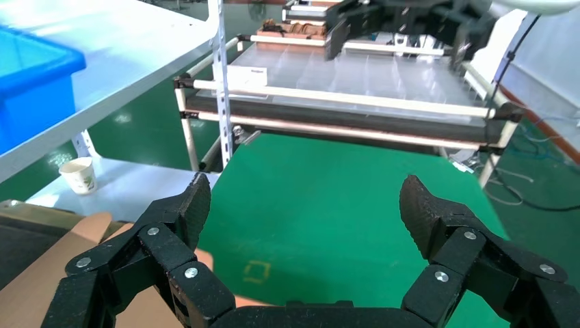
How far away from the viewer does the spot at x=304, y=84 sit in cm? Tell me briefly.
108.8 centimeters from the camera.
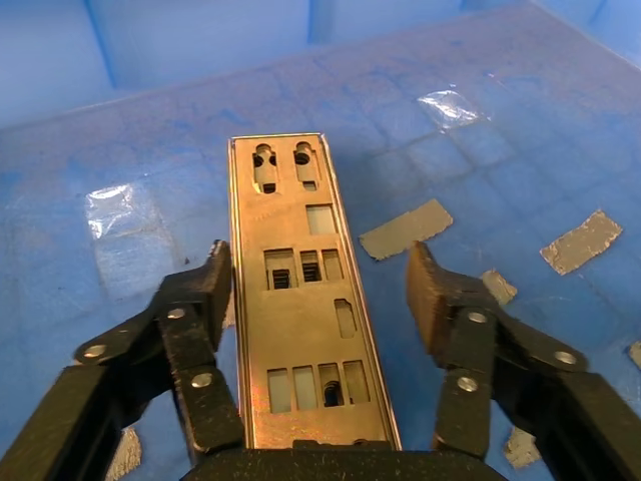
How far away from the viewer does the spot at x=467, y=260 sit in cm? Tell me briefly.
23.3 centimeters from the camera.
